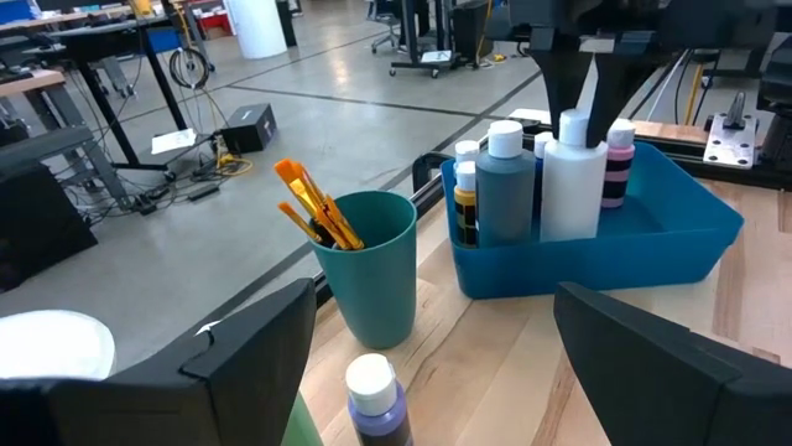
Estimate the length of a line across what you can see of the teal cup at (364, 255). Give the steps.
Real size ~ 13.2 cm
Opposite edges: (364, 191), (364, 345)
Apparent size = 345 - 191 = 154 px
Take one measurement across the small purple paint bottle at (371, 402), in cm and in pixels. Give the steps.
Real size ~ 3.3 cm
Opposite edges: (348, 406), (405, 397)
Apparent size = sqrt((405 - 348)**2 + (406 - 397)**2) = 58 px
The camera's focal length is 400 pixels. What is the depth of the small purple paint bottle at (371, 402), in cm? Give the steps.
Distance from the camera = focal length * real size / apparent size = 400 * 3.3 / 58 = 22.8 cm
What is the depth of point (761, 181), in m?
0.485
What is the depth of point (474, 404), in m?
0.302
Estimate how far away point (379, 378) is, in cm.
21.7
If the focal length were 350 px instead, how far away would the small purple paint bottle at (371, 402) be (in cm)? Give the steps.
Distance from the camera = focal length * real size / apparent size = 350 * 3.3 / 58 = 19.9 cm
